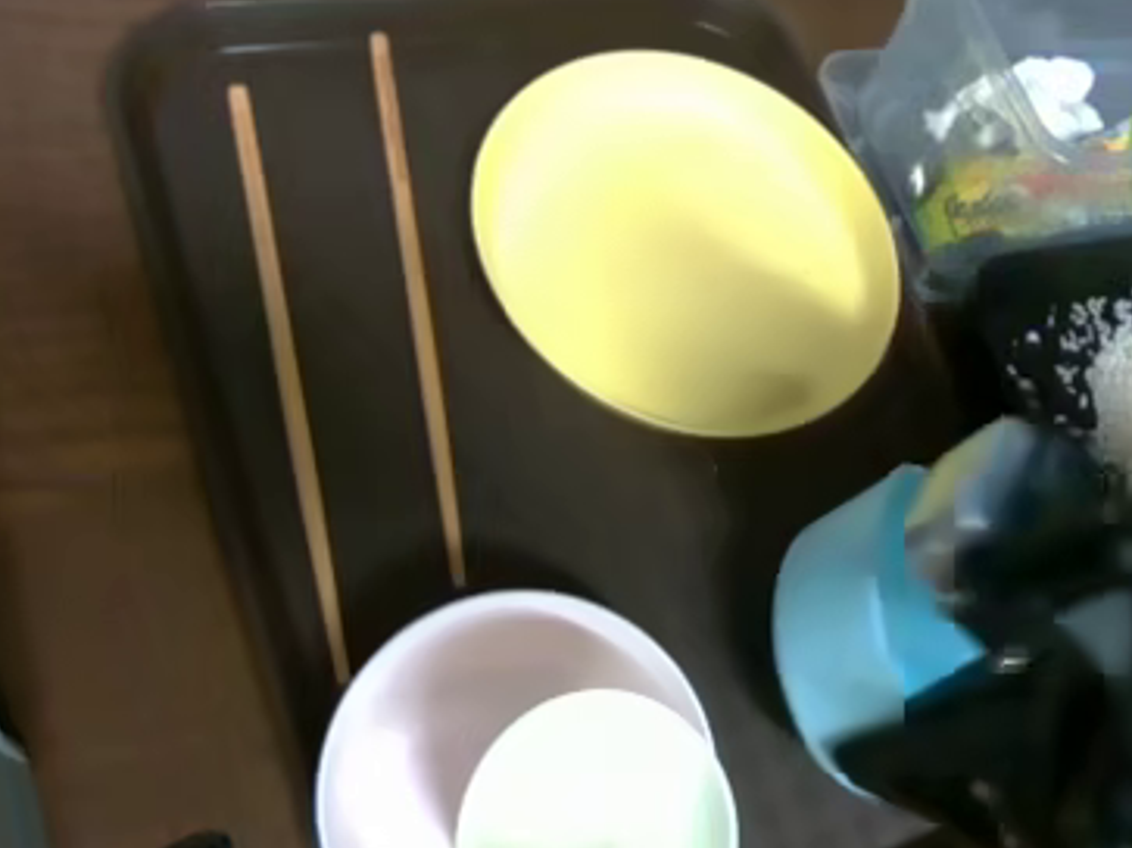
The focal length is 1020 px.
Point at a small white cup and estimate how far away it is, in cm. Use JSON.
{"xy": [597, 840], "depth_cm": 26.6}
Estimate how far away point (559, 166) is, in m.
0.429
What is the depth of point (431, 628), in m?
0.316
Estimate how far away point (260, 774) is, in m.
0.324
